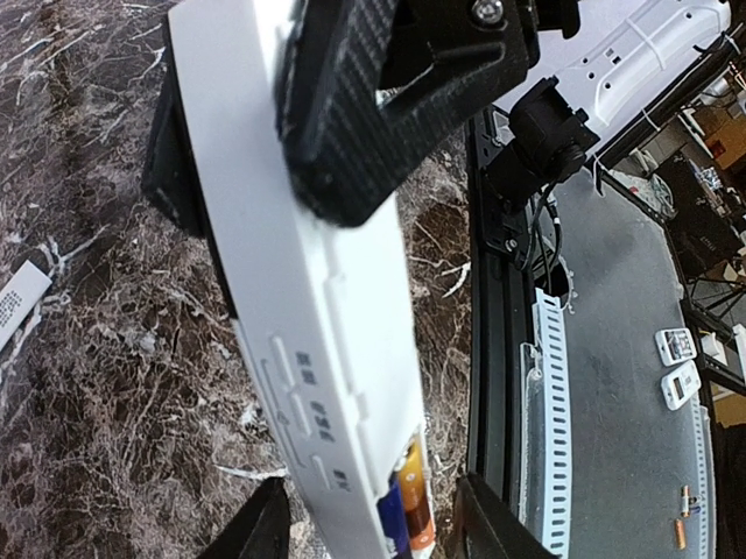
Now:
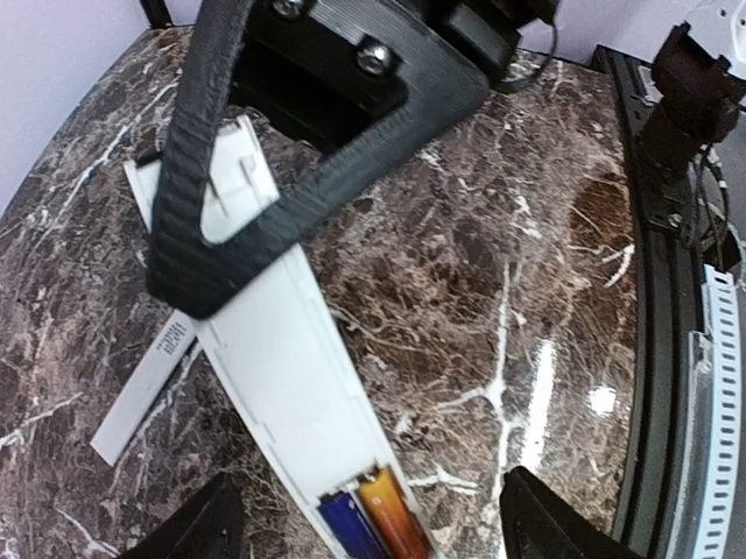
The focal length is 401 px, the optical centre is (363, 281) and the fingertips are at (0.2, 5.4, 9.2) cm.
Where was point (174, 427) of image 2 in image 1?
[3, 412]
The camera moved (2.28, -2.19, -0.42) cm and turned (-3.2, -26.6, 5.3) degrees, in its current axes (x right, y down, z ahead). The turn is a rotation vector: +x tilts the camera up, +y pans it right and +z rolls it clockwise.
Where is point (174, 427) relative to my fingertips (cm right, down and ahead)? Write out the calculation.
Match in image 1: (3, 412)
Lens distortion: too large to triangulate
Estimated depth ≈ 25.7 cm
Right of the camera ≈ -13.8 cm
Down from the camera ≈ 10.7 cm
From the fingertips = (right, down, depth) - fingertips = (-13.8, 10.7, 25.7) - (0.2, 5.4, 9.2) = (-14.0, 5.3, 16.5) cm
Is that point where the fingertips would close? no
